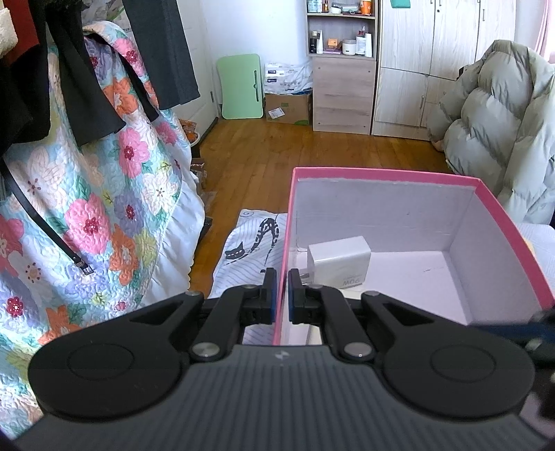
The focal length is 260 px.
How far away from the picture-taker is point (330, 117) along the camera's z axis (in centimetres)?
183.4

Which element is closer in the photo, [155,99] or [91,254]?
[91,254]

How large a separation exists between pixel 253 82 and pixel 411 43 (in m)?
1.323

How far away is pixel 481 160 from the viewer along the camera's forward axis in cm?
70.1

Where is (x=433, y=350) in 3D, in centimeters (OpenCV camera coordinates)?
(4.1, 3.6, 5.2)

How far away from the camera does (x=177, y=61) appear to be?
608 millimetres

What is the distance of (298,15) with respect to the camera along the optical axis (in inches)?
59.49

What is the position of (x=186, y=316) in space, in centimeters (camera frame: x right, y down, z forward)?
(-3.0, 3.3, 7.5)

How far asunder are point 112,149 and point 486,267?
0.911 metres

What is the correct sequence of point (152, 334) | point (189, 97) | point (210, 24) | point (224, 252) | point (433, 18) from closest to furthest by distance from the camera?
point (152, 334), point (224, 252), point (189, 97), point (433, 18), point (210, 24)

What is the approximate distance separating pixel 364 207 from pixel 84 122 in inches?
28.01

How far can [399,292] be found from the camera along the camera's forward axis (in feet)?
0.792

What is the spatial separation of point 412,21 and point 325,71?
0.751 m

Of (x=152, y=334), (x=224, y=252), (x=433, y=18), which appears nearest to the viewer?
(x=152, y=334)

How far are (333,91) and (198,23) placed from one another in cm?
120.9

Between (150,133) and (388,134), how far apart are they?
5.572ft

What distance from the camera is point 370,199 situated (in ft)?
0.789

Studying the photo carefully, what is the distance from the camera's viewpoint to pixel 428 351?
2.05 inches

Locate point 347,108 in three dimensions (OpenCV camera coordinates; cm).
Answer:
(50.7, -78.9, 175.8)

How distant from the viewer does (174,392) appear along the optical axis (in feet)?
0.143

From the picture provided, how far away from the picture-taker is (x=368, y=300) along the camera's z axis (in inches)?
3.30

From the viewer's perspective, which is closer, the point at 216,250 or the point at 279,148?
the point at 216,250

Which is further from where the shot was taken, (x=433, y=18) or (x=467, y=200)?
(x=433, y=18)
